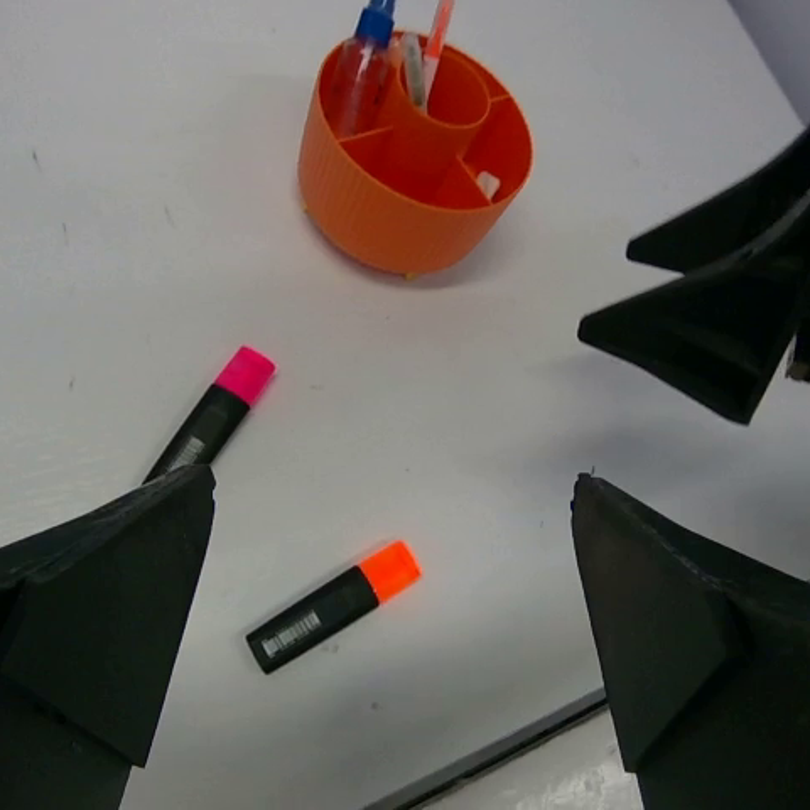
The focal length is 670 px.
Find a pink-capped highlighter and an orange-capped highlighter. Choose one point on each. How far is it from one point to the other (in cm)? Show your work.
Pink-capped highlighter: at (243, 378), depth ≈ 39.8 cm
Orange-capped highlighter: at (387, 572), depth ≈ 38.7 cm
Difference in the image plane ≈ 14.3 cm
Depth difference = 39.8 − 38.7 = 1.1 cm
Straight-line distance = √(difference in the image plane² + depth difference²) = √(14.3² + 1.1²) = 14.3 cm
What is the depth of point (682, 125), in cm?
68.3
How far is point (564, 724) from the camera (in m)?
0.408
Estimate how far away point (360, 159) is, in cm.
40.9
